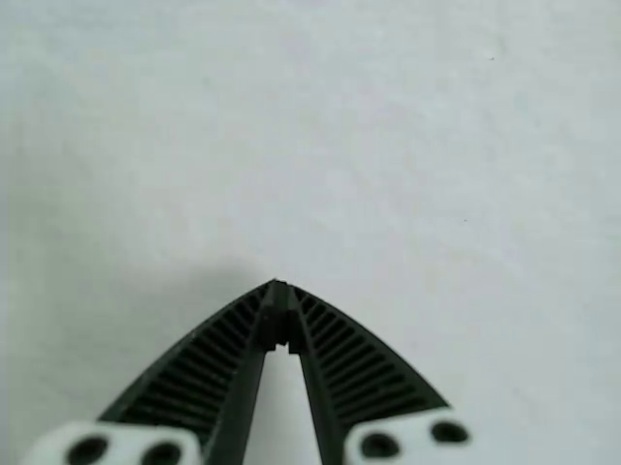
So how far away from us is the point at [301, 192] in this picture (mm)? 151 mm
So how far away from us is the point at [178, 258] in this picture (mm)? 148 mm
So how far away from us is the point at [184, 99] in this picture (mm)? 161 mm
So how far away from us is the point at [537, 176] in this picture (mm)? 154 mm
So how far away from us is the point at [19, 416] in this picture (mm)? 142 mm
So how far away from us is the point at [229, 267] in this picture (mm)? 147 mm
